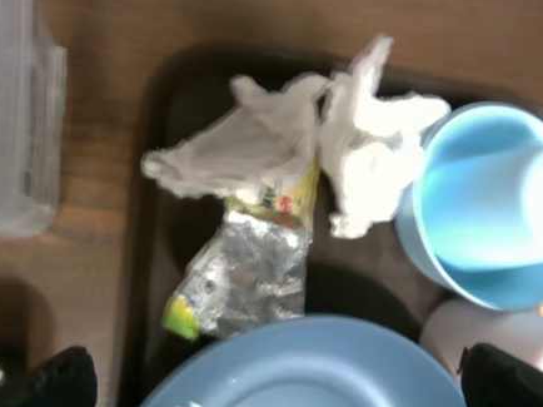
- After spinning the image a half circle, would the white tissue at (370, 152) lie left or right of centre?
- left
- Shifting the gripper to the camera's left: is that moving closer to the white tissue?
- no
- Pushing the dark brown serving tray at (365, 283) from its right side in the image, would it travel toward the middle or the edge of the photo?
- the middle
